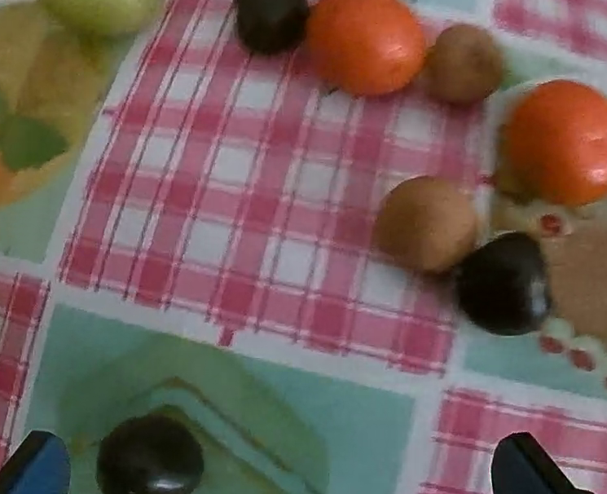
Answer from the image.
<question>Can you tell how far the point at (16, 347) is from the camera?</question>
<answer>~13.6 centimetres</answer>
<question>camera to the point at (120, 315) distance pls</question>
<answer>~13.7 centimetres</answer>
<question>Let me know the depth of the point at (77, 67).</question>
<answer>~16.6 centimetres</answer>
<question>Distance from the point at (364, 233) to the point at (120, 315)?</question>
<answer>~7.4 centimetres</answer>
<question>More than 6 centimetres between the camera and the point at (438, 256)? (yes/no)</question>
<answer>yes</answer>
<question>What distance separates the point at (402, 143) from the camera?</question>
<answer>~14.7 centimetres</answer>
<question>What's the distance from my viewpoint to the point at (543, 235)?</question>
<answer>~13.6 centimetres</answer>
